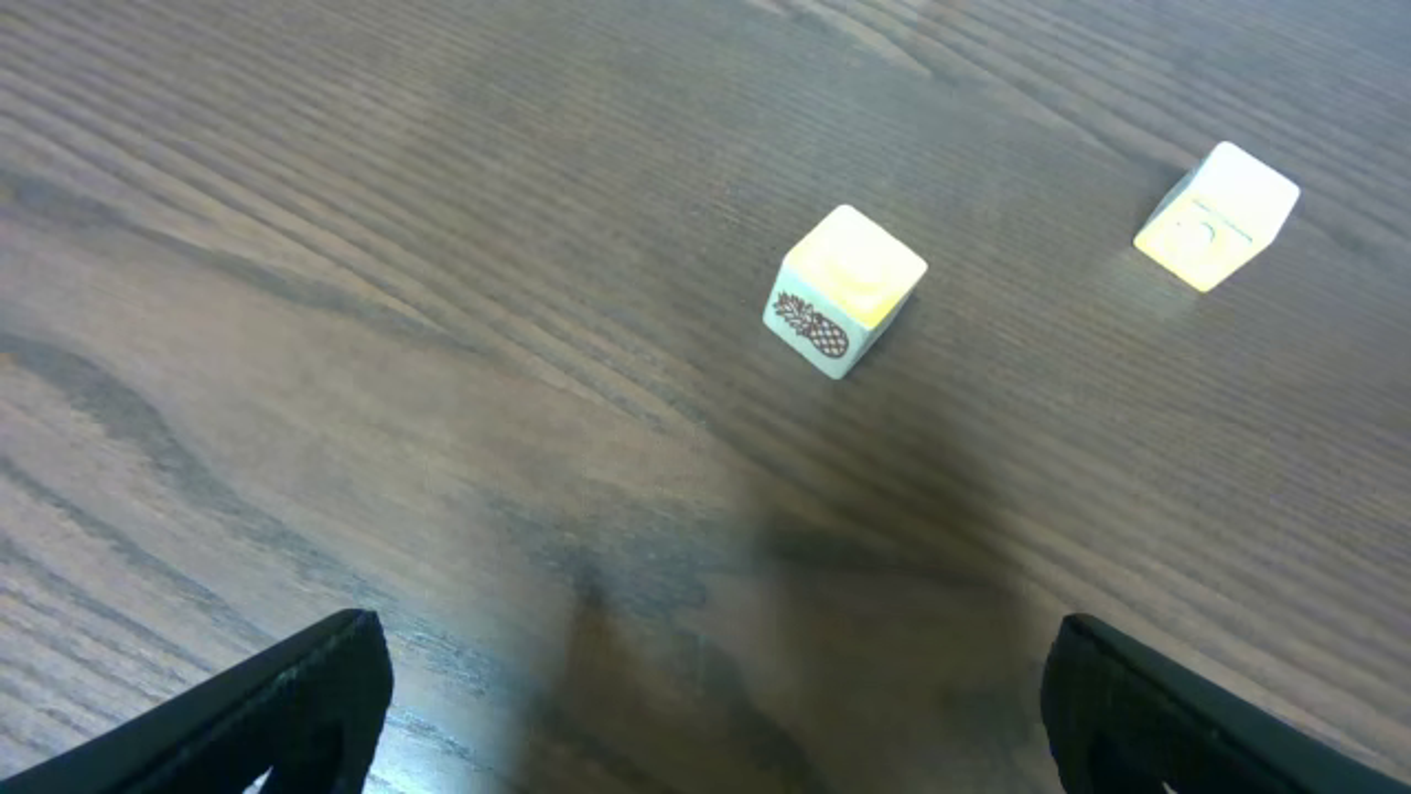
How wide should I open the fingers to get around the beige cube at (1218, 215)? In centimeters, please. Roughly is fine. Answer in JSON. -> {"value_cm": 3}
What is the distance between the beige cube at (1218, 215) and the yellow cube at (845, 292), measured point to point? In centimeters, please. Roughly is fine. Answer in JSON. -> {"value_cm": 13}
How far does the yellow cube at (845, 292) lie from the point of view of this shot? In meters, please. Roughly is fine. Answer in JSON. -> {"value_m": 0.18}
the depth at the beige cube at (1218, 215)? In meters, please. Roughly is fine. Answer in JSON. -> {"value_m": 0.22}
